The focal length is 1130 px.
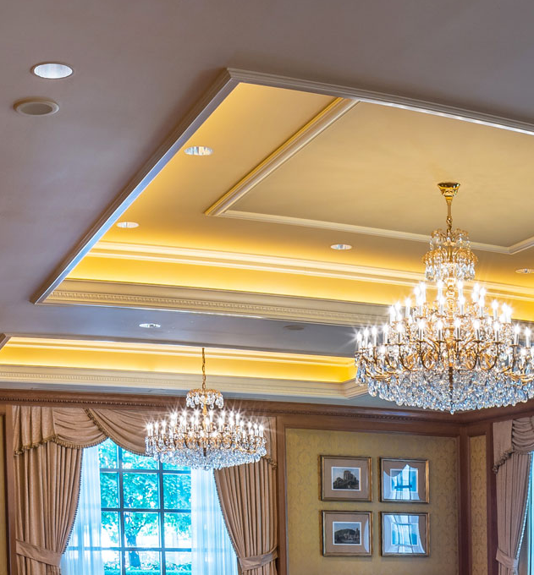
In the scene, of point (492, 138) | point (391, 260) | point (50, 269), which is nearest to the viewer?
point (492, 138)

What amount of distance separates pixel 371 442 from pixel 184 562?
297cm

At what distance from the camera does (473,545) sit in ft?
49.8

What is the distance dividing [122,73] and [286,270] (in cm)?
536

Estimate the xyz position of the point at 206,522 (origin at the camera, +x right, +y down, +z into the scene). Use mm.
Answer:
(-772, 3017, 14350)

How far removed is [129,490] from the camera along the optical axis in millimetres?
14472

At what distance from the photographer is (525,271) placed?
10.0 m

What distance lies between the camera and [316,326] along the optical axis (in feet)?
33.2

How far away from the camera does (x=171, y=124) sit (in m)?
5.27

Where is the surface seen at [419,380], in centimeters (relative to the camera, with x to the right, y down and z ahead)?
(104, 64, 763)

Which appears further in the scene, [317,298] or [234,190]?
[317,298]

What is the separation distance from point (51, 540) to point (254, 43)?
10536 millimetres

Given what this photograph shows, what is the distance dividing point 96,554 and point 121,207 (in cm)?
830

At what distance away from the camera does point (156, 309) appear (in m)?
9.46

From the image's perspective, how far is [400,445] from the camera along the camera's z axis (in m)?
15.3

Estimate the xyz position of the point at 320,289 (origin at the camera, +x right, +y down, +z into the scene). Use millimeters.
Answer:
(479, 20, 10128)

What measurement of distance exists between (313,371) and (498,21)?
1053 centimetres

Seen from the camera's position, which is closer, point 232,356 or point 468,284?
point 468,284

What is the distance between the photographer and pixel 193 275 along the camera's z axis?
9.73m

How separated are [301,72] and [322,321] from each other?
552 cm

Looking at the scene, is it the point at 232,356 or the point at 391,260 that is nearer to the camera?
the point at 391,260

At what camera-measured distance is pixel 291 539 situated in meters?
14.6

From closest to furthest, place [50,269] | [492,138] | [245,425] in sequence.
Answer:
[492,138]
[50,269]
[245,425]
